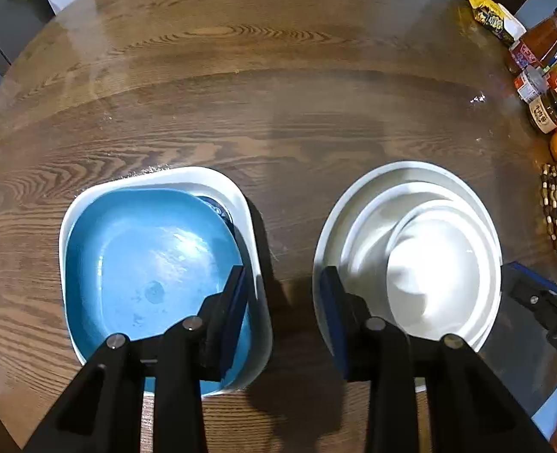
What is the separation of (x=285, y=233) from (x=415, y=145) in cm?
14.7

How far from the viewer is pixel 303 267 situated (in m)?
0.18

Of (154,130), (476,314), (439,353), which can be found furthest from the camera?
(154,130)

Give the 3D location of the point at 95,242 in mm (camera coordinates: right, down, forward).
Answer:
(-132, 14, 155)

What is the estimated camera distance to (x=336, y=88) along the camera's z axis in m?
0.21

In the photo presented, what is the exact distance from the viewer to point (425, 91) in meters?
0.23

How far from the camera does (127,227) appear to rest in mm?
161

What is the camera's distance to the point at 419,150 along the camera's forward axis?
0.687 feet

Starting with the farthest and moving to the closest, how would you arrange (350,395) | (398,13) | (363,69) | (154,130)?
(398,13) → (363,69) → (154,130) → (350,395)

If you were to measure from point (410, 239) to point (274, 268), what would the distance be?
0.09m

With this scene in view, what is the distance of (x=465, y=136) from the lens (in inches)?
8.67

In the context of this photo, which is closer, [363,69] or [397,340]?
[397,340]

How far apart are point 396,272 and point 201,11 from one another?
13.29 inches

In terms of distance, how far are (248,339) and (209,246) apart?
5.9 centimetres

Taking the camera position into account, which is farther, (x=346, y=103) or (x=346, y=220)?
(x=346, y=103)

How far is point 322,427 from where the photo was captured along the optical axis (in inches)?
6.18

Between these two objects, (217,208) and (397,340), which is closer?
(397,340)

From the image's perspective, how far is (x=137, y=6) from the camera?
22.7cm

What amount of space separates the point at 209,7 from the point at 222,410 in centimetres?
40.9

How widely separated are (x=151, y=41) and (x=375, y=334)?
1.069 feet

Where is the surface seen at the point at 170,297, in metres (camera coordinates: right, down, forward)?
(-0.071, 0.047, 0.159)

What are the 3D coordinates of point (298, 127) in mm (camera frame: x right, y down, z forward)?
(16, -80, 203)

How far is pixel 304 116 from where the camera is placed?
205 mm
